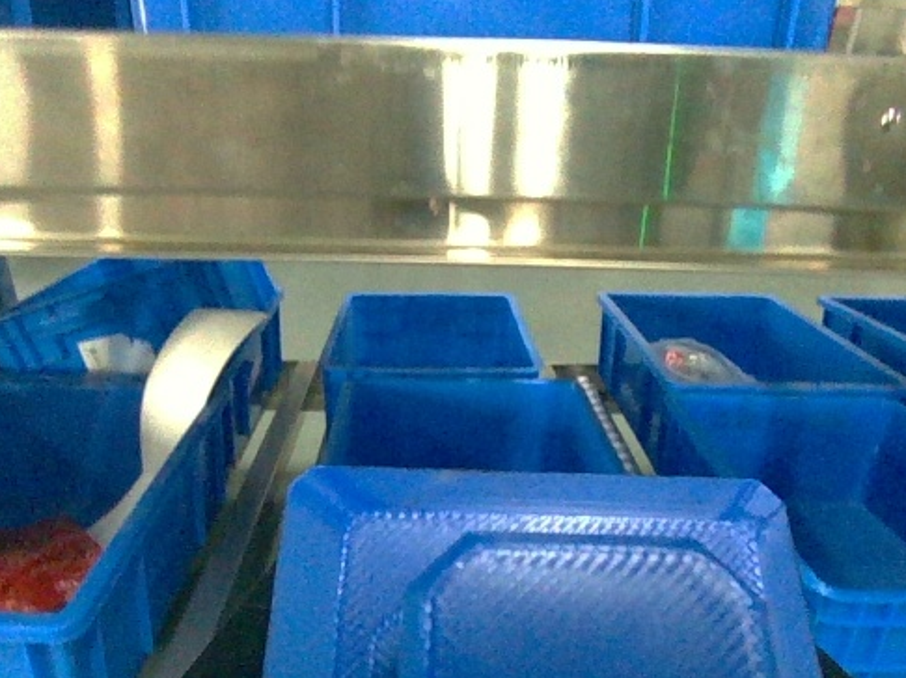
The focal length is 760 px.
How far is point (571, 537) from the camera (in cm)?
6.4
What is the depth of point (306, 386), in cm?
136.8
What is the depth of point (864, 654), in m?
0.630
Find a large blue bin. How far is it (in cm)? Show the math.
Pixel: (800, 354)
Edges: (601, 373), (895, 373)
Apparent size = 895 - 601 = 294 px
True size: about 48.3 cm
Depth = focal length * true size / apparent size = 760 * 48.3 / 294 = 124.9 cm
